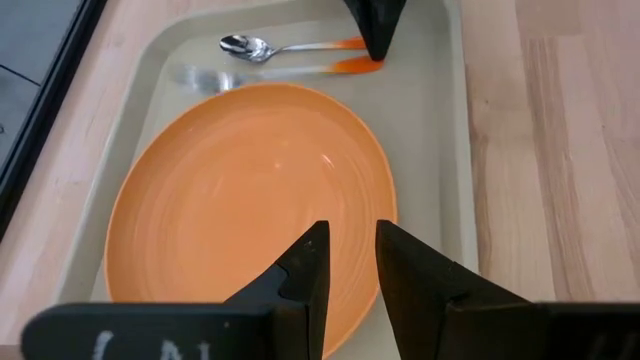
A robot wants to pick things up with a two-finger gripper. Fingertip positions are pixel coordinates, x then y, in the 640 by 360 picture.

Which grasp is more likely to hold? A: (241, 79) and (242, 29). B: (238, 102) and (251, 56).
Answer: A

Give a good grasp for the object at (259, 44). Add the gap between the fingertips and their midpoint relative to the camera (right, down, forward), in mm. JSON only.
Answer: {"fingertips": [[244, 69], [251, 35]], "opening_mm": 50, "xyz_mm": [-85, -150, 367]}

